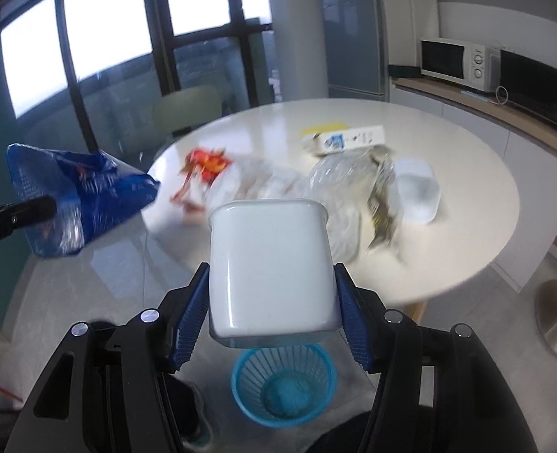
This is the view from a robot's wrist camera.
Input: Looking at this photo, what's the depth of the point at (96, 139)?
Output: 185.0 cm
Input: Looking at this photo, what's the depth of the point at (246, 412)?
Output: 49.3 cm
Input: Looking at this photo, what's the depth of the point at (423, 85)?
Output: 101.0 cm
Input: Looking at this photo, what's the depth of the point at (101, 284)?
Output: 118.5 cm
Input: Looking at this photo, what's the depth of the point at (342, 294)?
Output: 10.0 cm
